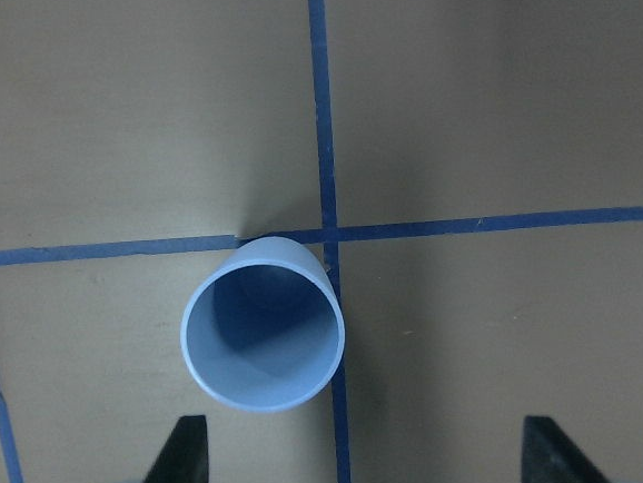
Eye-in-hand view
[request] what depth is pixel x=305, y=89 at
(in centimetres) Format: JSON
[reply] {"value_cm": 32.7}
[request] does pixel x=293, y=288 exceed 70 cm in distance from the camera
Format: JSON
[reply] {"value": false}
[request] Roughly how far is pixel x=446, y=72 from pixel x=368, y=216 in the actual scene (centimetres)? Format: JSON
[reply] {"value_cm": 10.3}
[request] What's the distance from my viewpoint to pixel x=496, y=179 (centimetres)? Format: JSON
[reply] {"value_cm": 34.5}
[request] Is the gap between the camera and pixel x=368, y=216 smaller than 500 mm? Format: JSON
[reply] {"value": true}
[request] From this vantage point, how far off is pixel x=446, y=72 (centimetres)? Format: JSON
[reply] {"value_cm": 32.6}
